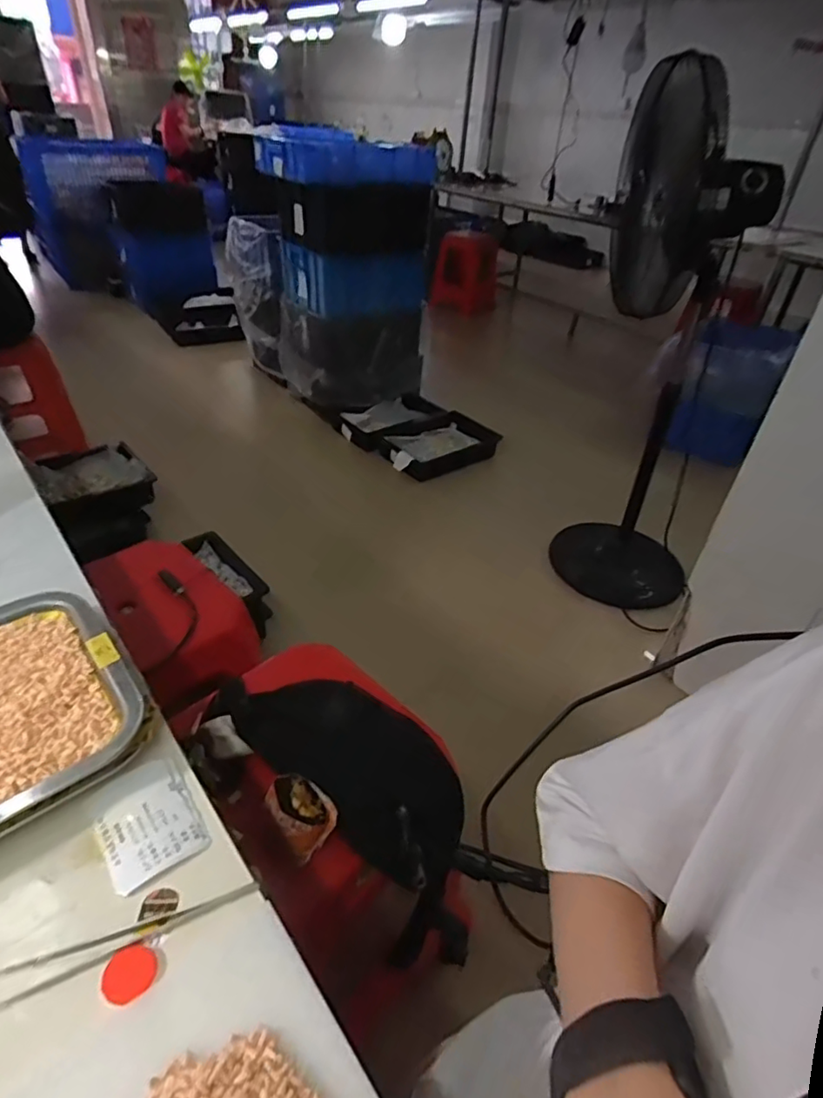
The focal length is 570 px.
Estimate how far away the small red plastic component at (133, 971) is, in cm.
29.2
